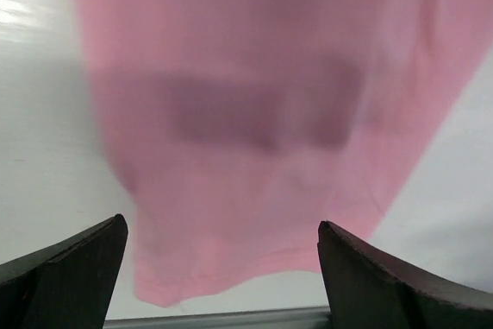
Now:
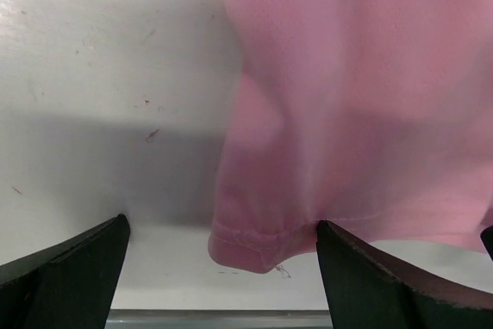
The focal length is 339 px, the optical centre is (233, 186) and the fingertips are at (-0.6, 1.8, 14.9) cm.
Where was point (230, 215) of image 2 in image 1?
[143, 271]
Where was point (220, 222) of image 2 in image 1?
[137, 274]
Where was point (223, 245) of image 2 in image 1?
[142, 289]
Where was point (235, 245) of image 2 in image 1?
[148, 288]
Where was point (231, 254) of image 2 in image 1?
[147, 293]
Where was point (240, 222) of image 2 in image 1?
[150, 276]
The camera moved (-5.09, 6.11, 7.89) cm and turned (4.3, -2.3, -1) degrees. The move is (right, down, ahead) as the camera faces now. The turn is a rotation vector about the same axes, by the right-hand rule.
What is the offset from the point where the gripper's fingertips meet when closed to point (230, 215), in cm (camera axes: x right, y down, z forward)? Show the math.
In image 1: (143, 271)
Lens distortion: small
Without the rotation = (143, 271) rotated by (-4.3, 2.3, 1) degrees = (154, 296)
Disparity in y = 296 − 215 = 81 px
Pixels from centre = 296 − 186 = 110 px
Depth = (focal length × move down − pixels from centre × move ahead) / disparity = (339 × 6.11 − 110 × 7.89) / 81 = (2071.29 − 867.9) / 81 = 1203.39 / 81 = 14.9 cm
Right of the camera = (x − centre x) × depth / focal length = (230 − 233) × 14.9 / 339 = -0.1 cm
Down from the camera = (y − centre y) × depth / focal length = (215 − 186) × 14.9 / 339 = 1.3 cm
Offset = (right, down, depth) − fingertips = (-0.1, 1.3, 14.9) − (-0.6, 1.8, 14.9) = (0.5, -0.5, 0.0) cm
Between the fingers? yes
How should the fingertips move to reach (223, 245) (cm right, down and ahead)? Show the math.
In image 1: (142, 289)
Lens distortion: small
Without the rotation = (142, 289) rotated by (-4.3, 2.3, 1) degrees = (152, 315)
Disparity in x = 152 − 223 = -71 px
Pixels from centre = 152 − 233 = -81 px
Depth = (focal length × move right − pixels from centre × move ahead) / disparity = (339 × (-5.09) − (-81) × 7.89) / (-71) = (-1725.51 − (-639.09)) / (-71) = -1086.42 / (-71) = 15.3 cm
Right of the camera = (x − centre x) × depth / focal length = (223 − 233) × 15.3 / 339 = -0.5 cm
Down from the camera = (y − centre y) × depth / focal length = (245 − 186) × 15.3 / 339 = 2.7 cm
Offset = (right, down, depth) − fingertips = (-0.5, 2.7, 15.3) − (-0.6, 1.8, 14.9) = (0.1, 0.9, 0.4) cm
Between the fingers? yes
